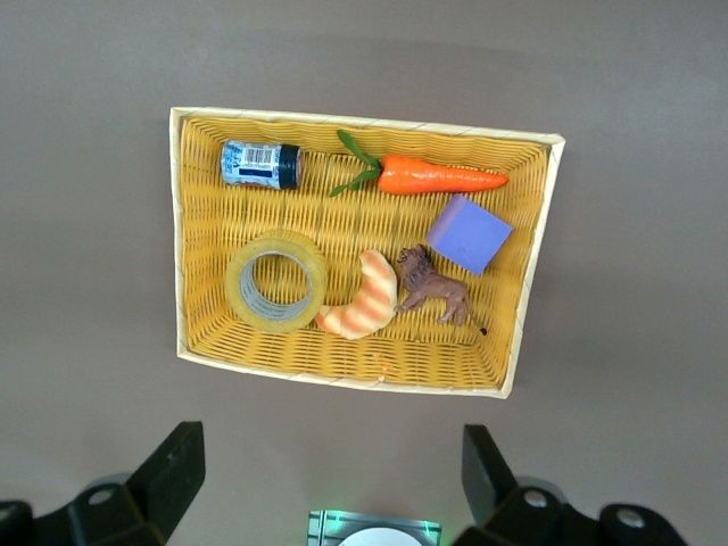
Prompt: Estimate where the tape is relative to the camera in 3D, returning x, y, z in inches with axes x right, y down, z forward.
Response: (-4.5, 1.9, 20.0)

